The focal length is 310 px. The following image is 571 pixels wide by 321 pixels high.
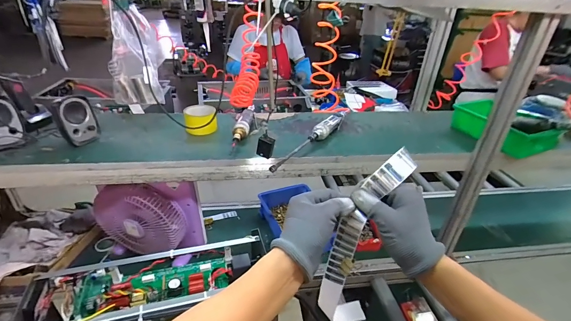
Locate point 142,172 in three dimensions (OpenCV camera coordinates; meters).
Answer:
(-0.337, 0.027, 0.720)

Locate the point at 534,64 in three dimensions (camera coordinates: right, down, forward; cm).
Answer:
(55.3, -21.3, 67.8)

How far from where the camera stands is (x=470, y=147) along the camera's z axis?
0.895 metres

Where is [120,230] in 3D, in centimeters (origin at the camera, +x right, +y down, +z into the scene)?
(-47.6, 20.3, 88.2)

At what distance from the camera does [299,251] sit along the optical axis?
1.064 ft

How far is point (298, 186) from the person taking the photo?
1.191 m

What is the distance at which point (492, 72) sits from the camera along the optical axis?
211.1 cm

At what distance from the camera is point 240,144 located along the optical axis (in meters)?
0.823

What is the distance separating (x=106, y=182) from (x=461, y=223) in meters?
0.972

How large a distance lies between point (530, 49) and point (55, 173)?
3.592 feet

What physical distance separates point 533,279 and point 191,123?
1.326m

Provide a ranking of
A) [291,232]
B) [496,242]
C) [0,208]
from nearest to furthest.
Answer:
[291,232]
[0,208]
[496,242]

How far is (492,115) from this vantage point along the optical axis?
2.506 feet

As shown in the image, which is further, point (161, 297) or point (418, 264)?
point (161, 297)

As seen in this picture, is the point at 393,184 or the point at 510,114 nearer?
the point at 393,184

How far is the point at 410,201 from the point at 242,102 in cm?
77.3

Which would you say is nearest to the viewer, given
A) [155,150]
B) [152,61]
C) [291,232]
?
[291,232]

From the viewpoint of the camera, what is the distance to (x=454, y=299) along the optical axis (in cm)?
34.4

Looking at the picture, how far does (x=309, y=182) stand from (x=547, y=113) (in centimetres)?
87.0

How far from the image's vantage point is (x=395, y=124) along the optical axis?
1.102m

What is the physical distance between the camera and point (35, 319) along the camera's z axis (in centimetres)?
55.8

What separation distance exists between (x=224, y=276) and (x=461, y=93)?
85.53 inches

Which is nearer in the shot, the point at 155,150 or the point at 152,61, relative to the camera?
the point at 155,150
